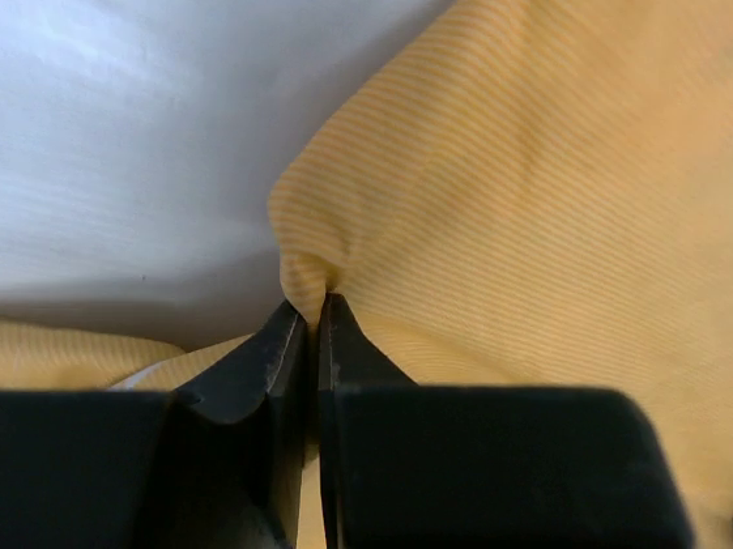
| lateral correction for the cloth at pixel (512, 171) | right |
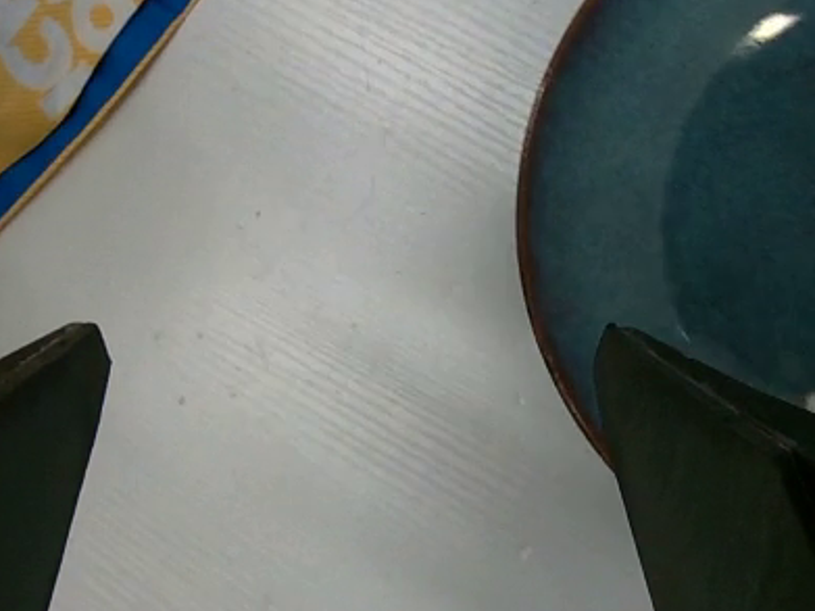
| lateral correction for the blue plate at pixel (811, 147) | right |
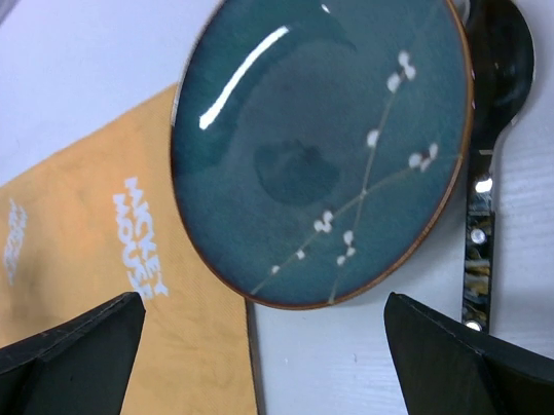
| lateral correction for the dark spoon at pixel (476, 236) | right |
